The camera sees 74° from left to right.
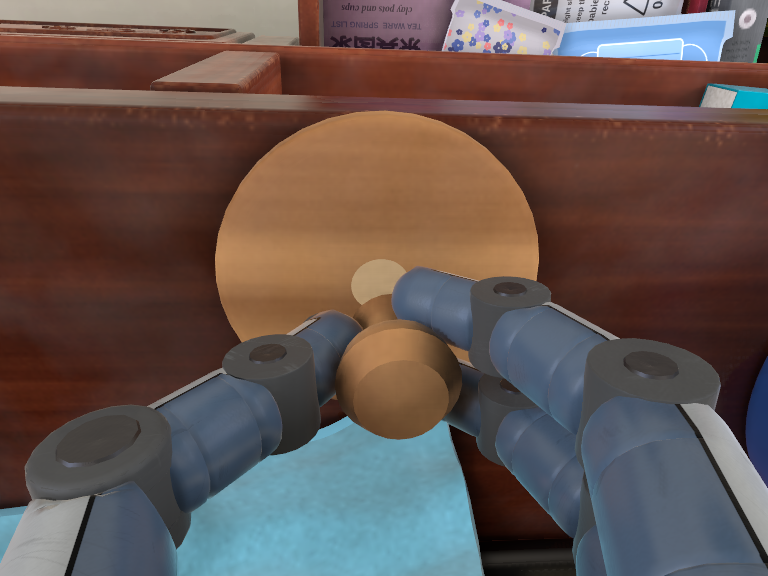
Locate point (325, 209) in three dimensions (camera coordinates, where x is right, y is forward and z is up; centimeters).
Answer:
(-1.6, 14.3, 2.2)

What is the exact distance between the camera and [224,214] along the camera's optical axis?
0.155 m

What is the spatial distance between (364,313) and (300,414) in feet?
0.111

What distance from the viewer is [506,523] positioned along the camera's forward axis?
23.9 centimetres

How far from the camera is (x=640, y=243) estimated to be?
0.170m

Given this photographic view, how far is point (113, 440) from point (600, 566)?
75mm

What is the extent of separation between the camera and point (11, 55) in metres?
0.265

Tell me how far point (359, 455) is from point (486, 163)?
12.6 cm

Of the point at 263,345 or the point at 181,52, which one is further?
the point at 181,52

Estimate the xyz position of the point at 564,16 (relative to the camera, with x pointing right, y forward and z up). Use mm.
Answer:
(122, 343, 183)

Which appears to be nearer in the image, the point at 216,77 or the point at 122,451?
the point at 122,451

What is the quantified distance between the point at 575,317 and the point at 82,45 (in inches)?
11.44

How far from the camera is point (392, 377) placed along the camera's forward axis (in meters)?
0.102

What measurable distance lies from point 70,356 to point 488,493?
0.582 feet

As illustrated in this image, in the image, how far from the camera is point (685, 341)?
192 mm

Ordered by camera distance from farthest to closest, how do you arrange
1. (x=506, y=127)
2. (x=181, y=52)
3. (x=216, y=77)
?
(x=181, y=52) > (x=216, y=77) > (x=506, y=127)

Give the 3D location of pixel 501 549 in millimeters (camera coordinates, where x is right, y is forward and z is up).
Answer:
(55, 238, -122)

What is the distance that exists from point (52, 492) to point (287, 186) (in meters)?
0.091

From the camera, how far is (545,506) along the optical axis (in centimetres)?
9.5

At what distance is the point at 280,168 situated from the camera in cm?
13.6

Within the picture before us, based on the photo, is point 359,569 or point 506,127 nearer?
point 506,127

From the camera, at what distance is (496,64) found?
283mm

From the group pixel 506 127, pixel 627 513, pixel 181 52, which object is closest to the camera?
pixel 627 513
